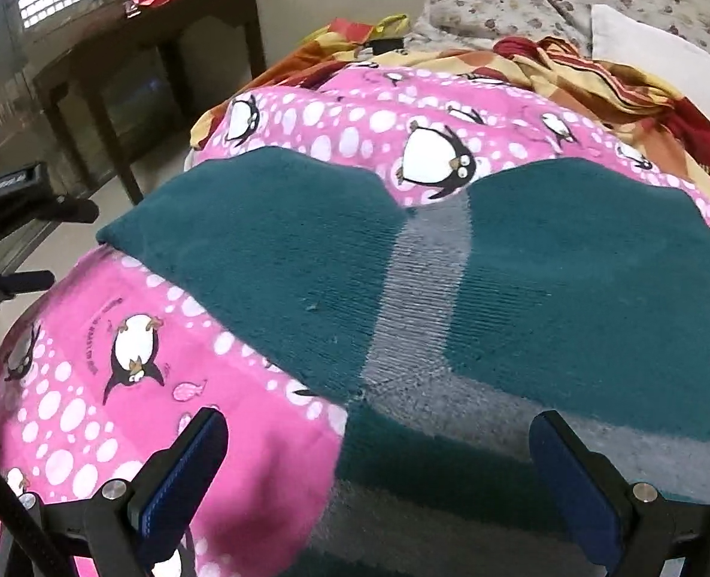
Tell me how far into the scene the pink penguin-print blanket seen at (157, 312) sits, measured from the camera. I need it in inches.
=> That's 7.8 inches.
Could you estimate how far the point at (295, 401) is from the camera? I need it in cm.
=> About 16.2 centimeters.
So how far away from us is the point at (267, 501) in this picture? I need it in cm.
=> I'd estimate 13.3 centimeters.
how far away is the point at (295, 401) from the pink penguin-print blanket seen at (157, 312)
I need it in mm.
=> Looks like 105 millimeters.
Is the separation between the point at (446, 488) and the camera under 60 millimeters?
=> no
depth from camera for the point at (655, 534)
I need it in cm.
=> Approximately 4.1 centimeters.
